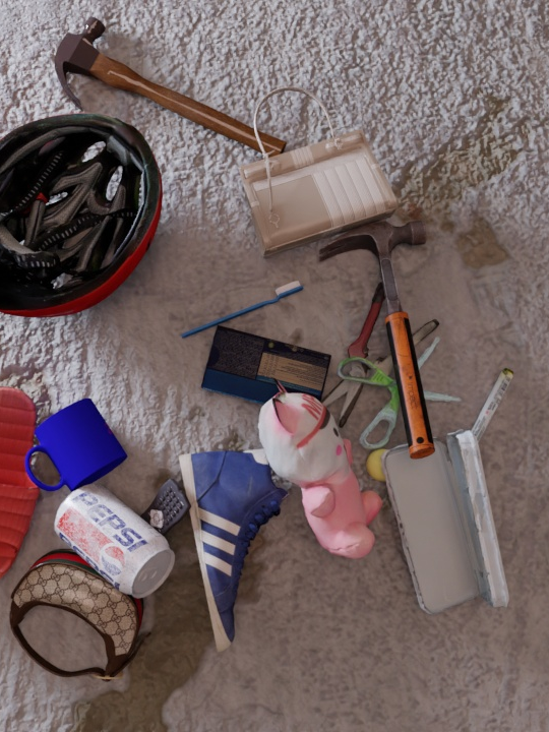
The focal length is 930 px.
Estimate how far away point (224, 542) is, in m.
1.06
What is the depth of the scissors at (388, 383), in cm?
115.6
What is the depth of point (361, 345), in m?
1.16
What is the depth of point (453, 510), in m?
1.05
